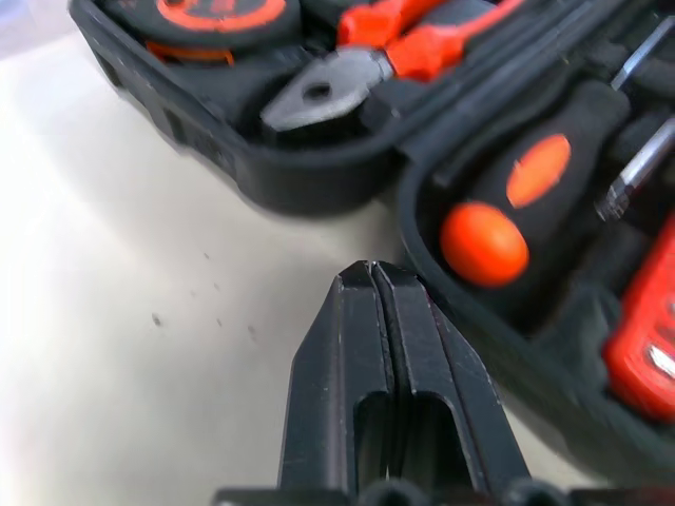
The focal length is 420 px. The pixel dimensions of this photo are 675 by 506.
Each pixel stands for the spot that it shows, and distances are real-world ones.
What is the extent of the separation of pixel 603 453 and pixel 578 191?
6.8 cm

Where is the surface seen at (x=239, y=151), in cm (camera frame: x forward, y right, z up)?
(10.7, -2.5, 2.7)

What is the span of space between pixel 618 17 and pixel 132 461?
7.95 inches

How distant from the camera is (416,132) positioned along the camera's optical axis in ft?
0.360

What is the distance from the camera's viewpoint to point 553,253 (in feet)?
0.355

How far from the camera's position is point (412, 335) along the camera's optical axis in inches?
2.71

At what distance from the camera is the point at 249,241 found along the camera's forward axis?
116 mm

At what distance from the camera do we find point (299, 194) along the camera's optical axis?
0.368 ft

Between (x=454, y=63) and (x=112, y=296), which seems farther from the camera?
(x=454, y=63)

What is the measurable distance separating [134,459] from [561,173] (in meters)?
0.125

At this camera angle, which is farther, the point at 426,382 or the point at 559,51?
the point at 559,51

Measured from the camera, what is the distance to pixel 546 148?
114 mm

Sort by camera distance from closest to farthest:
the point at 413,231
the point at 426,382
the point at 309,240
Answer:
the point at 426,382 → the point at 413,231 → the point at 309,240

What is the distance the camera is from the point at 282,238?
11.7cm

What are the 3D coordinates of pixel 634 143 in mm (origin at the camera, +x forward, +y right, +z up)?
(124, 90, 34)

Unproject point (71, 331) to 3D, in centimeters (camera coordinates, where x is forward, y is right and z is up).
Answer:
(9.8, -6.4, -1.8)

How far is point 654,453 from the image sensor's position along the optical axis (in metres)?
0.070

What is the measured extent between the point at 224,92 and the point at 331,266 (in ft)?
0.203

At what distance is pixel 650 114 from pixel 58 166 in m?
0.187

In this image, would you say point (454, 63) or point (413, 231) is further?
point (454, 63)

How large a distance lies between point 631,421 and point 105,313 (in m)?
0.115

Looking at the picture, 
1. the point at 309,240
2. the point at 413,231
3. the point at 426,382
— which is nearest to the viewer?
the point at 426,382

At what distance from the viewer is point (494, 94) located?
118 mm
